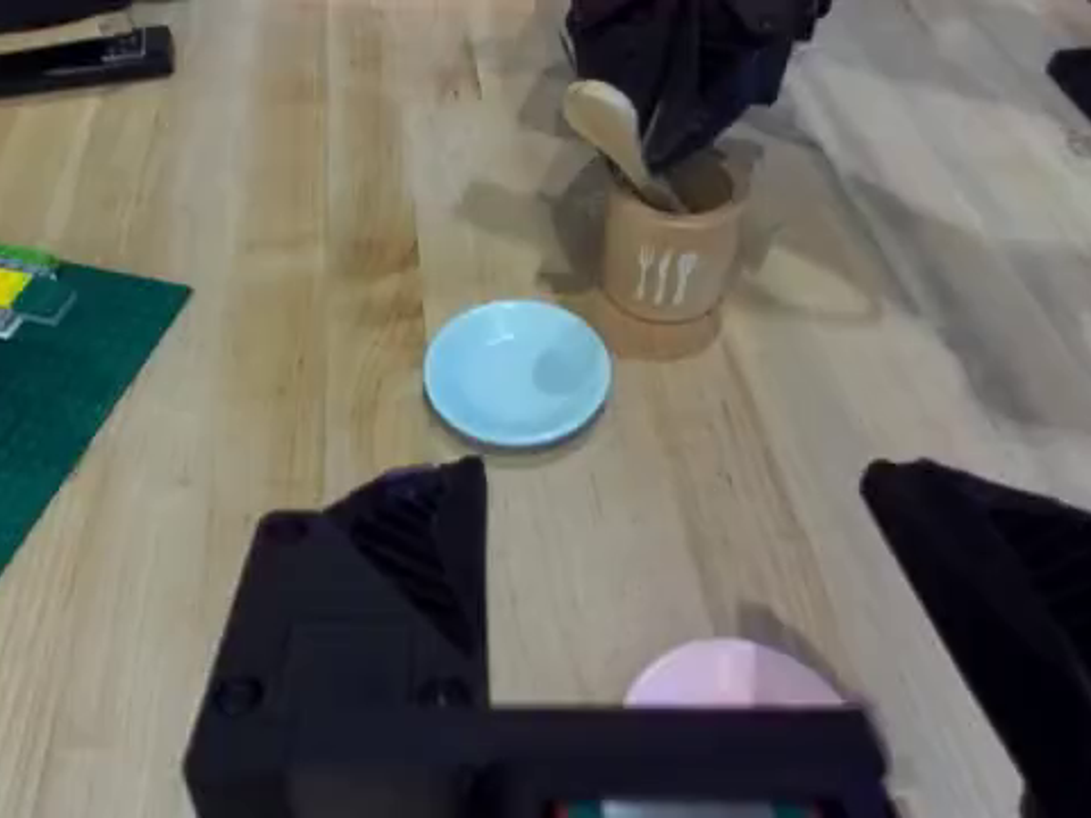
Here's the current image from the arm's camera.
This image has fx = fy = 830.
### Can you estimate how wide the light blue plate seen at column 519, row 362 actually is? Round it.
Probably around 8 cm.

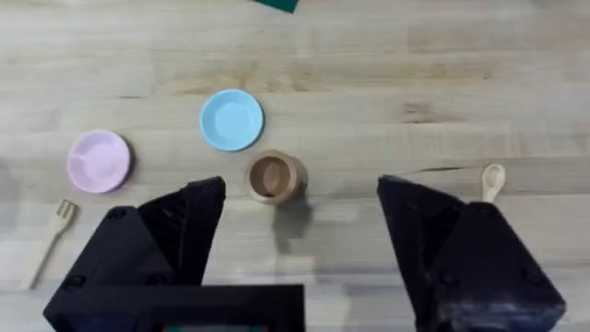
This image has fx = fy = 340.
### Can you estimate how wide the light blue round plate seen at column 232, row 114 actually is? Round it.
Probably around 8 cm.

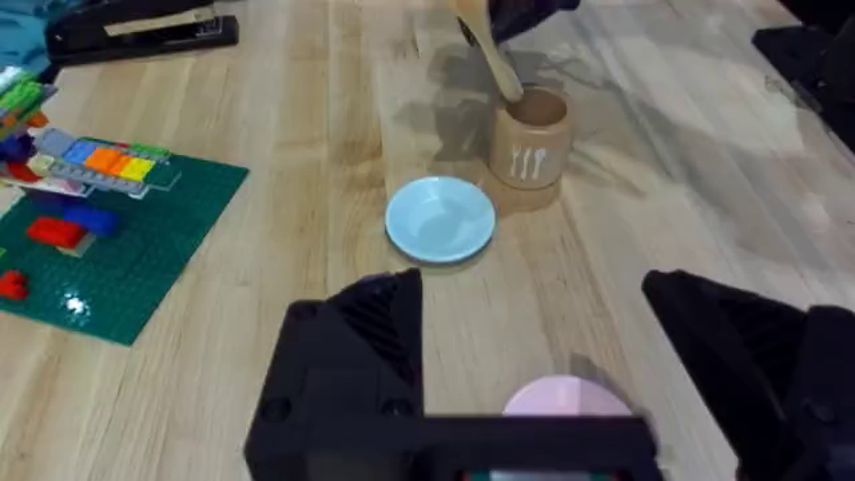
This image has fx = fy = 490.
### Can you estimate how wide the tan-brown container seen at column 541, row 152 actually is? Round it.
Probably around 6 cm.

